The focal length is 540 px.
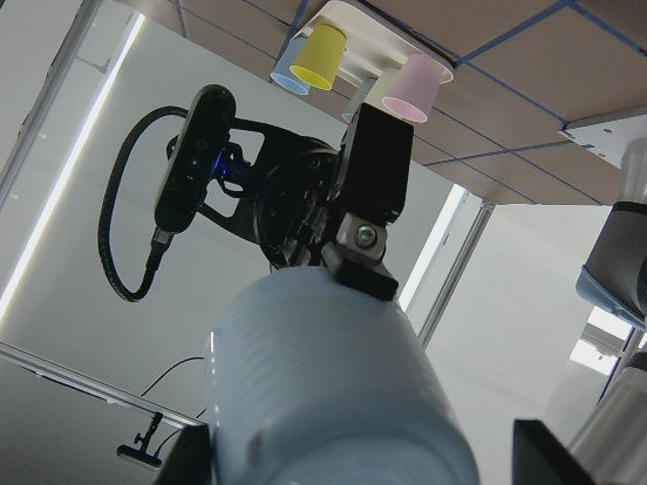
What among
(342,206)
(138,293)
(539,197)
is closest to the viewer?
(342,206)

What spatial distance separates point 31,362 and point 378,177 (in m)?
1.40

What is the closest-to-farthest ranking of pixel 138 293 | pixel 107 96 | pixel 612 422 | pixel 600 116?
pixel 138 293 < pixel 612 422 < pixel 600 116 < pixel 107 96

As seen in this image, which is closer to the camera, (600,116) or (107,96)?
(600,116)

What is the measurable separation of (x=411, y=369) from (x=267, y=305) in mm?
49

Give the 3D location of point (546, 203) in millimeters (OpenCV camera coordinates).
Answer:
(542, -96, 1316)

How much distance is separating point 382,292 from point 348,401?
2.09 inches

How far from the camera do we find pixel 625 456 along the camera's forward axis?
1.825ft

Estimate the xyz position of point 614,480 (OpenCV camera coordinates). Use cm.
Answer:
(29.8, 24.5, 55.4)

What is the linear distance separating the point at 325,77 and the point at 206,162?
63.0 cm

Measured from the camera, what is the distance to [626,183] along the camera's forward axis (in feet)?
2.41

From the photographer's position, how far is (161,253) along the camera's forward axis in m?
0.35

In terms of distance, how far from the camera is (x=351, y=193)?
214 mm

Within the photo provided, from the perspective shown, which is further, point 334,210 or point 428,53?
point 428,53

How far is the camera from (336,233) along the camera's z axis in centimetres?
20.4

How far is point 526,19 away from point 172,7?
0.83 meters

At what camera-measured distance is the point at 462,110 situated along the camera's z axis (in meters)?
0.98

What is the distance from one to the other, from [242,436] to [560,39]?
0.63 meters

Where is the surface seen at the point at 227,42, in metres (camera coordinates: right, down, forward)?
(-0.219, -0.459, 1.242)

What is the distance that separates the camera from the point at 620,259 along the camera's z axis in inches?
27.23

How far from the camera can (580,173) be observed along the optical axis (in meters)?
1.01

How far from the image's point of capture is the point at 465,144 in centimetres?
117.0

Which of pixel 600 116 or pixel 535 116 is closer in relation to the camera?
pixel 600 116
